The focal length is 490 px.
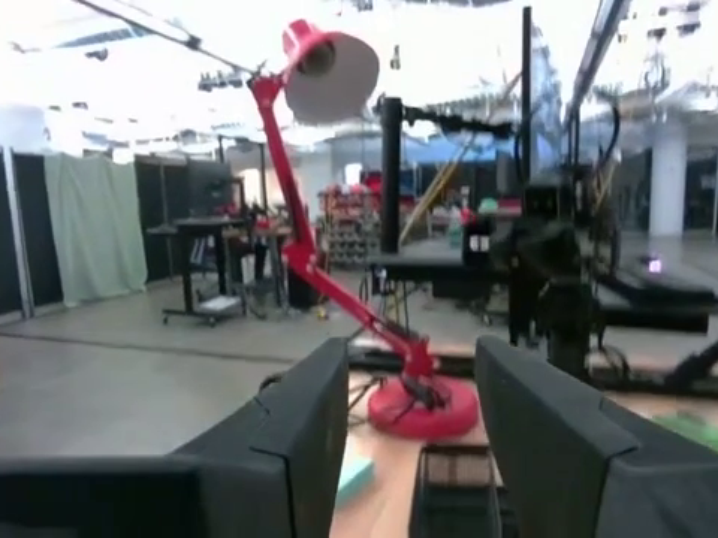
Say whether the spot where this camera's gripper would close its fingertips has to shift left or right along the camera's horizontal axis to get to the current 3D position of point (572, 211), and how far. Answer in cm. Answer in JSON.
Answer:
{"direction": "right", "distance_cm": 22.4}

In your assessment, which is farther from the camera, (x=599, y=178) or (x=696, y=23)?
(x=696, y=23)

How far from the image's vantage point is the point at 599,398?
73mm

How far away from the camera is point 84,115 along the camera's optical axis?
5.164 meters

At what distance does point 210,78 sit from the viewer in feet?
17.046

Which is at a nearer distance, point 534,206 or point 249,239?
point 534,206

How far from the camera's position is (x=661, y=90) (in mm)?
4398

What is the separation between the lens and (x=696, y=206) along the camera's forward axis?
14.839ft

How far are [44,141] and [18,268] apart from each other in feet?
4.498

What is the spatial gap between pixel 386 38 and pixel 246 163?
2016mm

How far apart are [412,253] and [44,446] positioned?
2.145 meters

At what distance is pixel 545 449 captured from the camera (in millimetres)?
72

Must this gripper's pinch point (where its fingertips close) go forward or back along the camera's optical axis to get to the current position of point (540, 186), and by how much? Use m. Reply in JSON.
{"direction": "forward", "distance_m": 0.404}

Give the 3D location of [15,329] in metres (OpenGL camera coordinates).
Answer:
(-3.067, -0.542, -4.347)

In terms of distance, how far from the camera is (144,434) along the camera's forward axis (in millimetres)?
2414

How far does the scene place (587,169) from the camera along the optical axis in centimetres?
51.0

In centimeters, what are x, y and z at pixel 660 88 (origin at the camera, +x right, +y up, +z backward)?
(278.9, 166.7, -439.4)

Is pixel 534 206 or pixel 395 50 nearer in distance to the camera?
pixel 534 206

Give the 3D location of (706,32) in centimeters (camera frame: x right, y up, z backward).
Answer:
(305.0, 207.9, -415.4)

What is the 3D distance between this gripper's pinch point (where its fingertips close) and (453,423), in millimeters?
530

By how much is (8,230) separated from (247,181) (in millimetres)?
2245

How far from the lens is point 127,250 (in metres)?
5.244

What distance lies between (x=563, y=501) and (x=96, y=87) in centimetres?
611.7

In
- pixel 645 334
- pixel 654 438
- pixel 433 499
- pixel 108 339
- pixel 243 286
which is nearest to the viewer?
pixel 654 438

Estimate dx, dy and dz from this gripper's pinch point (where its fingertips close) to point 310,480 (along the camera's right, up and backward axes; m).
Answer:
(-0.019, -0.010, 0.040)

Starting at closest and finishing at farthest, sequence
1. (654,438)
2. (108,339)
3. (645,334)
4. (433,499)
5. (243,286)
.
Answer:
(654,438) < (433,499) < (645,334) < (108,339) < (243,286)
